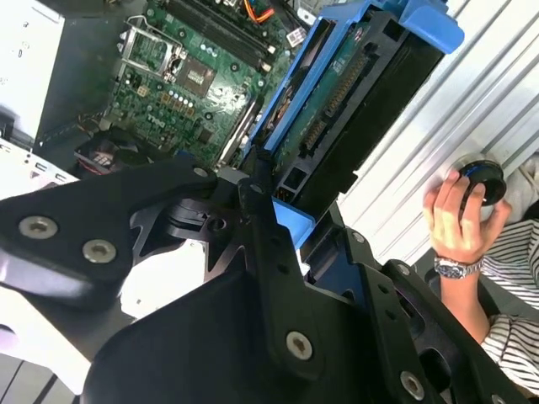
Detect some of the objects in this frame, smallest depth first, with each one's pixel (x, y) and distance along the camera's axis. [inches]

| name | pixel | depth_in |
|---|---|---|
| green circuit board | [343, 72] | 4.5 |
| green circuit board | [197, 114] | 18.2 |
| silver wristwatch | [446, 268] | 21.5 |

